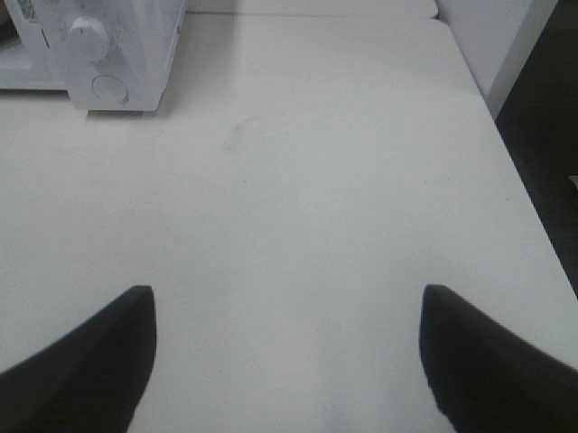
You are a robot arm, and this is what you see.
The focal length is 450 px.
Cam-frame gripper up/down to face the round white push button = Up
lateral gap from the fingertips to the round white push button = 18.5 cm left
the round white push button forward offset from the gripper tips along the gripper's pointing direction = 40.0 cm
